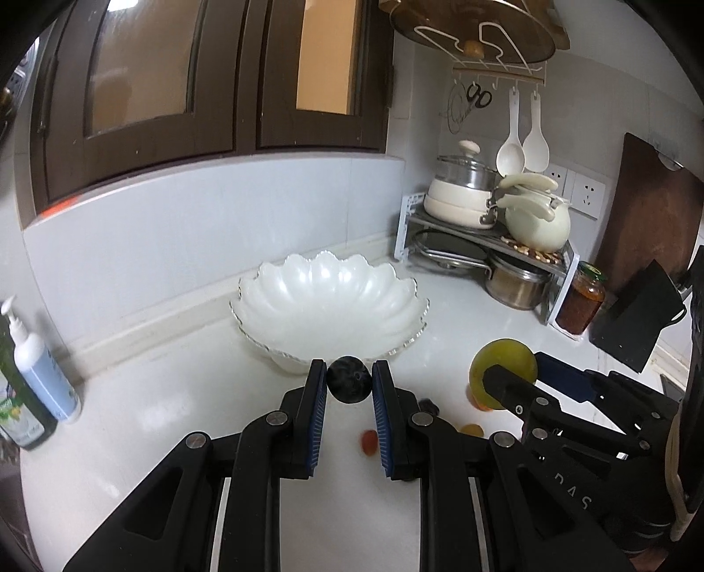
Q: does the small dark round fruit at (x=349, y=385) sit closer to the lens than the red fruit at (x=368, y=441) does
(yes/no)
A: yes
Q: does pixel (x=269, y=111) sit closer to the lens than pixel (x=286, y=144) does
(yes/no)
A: yes
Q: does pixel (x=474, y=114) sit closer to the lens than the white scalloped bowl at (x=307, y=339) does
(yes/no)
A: no
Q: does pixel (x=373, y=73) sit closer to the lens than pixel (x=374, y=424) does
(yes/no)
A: no
